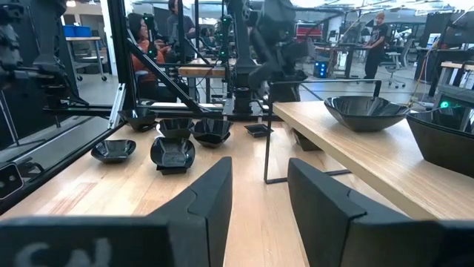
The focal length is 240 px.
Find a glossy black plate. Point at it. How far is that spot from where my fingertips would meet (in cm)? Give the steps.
Where the fingertips would meet: at (260, 174), depth ≈ 10.9 cm
Glossy black plate: at (112, 151), depth ≈ 55.3 cm
Forward = object depth − fingertip depth = 55.3 − 10.9 = 44.4 cm
Right of the fingertips ≈ -29.7 cm
Down from the fingertips ≈ 2.5 cm
Total distance = √(forward² + right² + down²) = √(44.4² + (-29.7)² + 2.5²) = 53.5 cm
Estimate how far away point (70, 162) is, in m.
0.537
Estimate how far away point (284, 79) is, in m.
0.504
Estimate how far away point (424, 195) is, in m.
0.164
